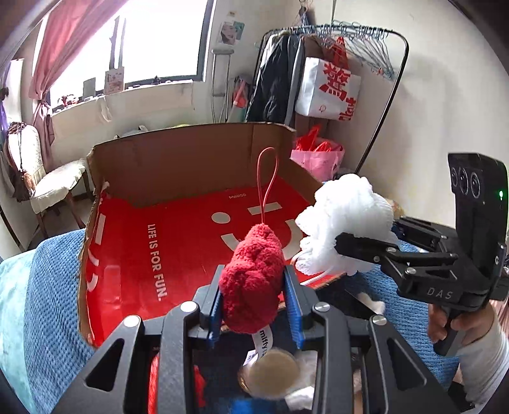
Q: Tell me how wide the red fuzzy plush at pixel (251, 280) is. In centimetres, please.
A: I'd put it at 3.3 centimetres.
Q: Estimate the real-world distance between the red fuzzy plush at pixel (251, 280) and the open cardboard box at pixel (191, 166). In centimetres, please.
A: Around 26.4 centimetres.
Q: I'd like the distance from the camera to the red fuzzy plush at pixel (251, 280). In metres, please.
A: Roughly 0.090 metres.
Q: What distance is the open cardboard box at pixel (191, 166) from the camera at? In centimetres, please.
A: About 30.2 centimetres.
